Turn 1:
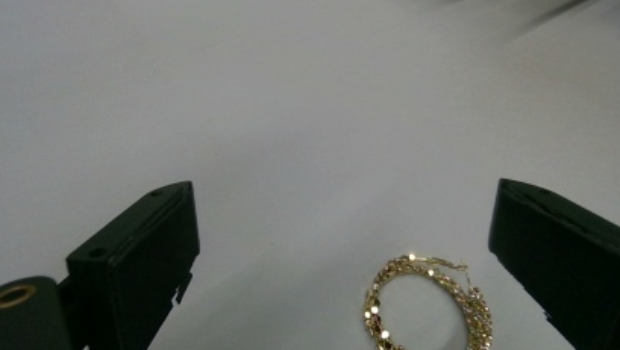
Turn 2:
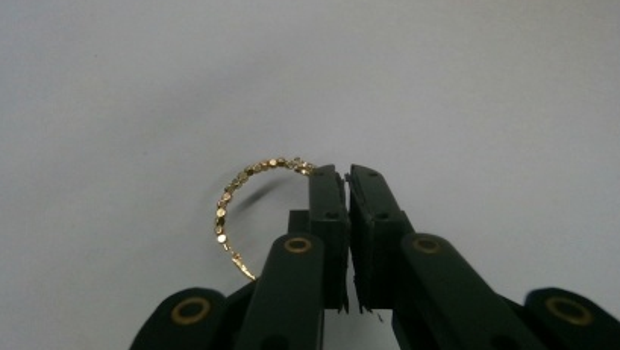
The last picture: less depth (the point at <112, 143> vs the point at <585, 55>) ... The point at <112, 143>.
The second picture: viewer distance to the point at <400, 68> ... 153 millimeters.
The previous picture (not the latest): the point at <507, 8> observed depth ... 315 millimeters.
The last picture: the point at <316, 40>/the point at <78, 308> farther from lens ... The point at <316, 40>.
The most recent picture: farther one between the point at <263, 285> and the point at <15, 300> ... The point at <15, 300>.
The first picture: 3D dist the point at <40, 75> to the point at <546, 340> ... 289 millimeters.
